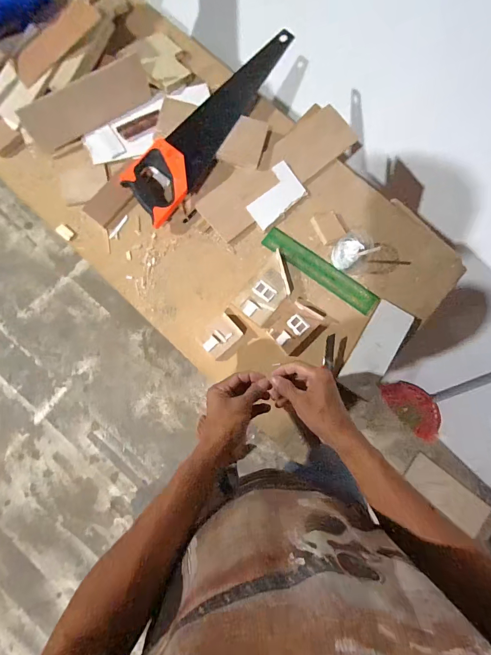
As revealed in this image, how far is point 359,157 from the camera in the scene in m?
1.027

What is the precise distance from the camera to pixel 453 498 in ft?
4.480

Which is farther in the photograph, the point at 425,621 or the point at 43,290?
the point at 43,290

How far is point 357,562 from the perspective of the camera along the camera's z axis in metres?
0.289

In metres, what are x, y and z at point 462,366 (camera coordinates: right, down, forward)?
(0.806, 0.146, 1.237)

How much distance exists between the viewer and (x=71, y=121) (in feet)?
2.158

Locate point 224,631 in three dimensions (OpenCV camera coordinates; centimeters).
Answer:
(-1.3, 18.7, 20.6)

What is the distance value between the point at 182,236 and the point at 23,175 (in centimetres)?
35.3

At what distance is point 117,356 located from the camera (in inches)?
55.43

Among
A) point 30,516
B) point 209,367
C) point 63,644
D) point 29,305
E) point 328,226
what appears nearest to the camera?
point 63,644

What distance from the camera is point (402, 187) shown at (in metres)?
1.018

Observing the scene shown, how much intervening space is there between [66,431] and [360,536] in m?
1.314

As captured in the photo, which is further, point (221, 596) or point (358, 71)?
point (358, 71)

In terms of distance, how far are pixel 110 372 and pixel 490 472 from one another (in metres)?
1.585

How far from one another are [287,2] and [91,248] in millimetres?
924

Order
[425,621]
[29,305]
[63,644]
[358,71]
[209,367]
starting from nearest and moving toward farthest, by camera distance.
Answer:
[425,621] → [63,644] → [209,367] → [358,71] → [29,305]

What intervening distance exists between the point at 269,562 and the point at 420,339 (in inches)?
47.34

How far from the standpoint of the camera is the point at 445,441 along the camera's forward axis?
1.358m

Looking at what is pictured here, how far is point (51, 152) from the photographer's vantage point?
0.663m

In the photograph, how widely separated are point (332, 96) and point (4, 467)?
1756mm

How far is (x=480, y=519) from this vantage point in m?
1.338

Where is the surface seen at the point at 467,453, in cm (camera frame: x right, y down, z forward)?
(88.9, 50.7, 133.6)

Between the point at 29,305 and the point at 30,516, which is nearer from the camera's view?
the point at 30,516
